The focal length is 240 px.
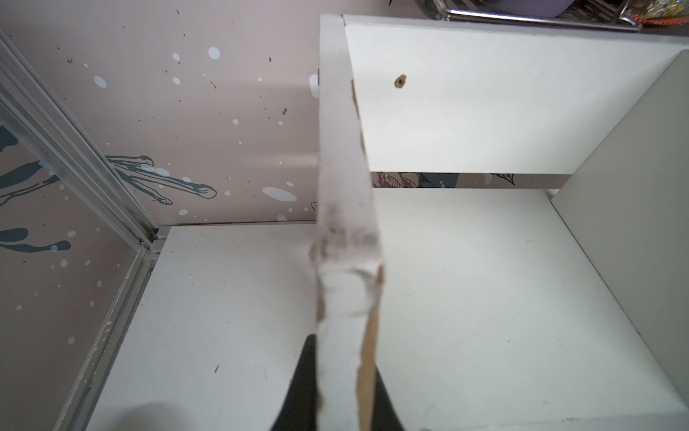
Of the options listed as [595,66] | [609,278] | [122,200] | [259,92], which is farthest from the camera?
[122,200]

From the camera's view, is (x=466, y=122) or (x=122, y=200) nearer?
(x=466, y=122)

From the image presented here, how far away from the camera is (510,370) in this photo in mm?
125

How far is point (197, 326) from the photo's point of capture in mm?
361

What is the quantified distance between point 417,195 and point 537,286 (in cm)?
9.5

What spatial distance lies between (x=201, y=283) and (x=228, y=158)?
0.653 ft

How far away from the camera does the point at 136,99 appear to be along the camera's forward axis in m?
0.32

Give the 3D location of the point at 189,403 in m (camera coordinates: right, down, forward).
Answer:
(-0.192, 0.230, 0.306)

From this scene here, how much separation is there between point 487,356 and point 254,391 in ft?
1.01

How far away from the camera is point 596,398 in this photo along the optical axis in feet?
0.40

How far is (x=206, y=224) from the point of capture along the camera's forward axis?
496mm

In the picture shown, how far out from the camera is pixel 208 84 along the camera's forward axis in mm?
320

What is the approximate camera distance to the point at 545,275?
15.9cm

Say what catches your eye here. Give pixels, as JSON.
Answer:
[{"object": "bookshelf", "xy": [346, 209]}]

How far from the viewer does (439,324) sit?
0.14 m

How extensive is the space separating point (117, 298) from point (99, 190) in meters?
0.18

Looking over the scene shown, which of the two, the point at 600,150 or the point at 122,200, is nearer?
the point at 600,150

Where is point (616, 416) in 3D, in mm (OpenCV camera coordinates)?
(137, 95, 119)
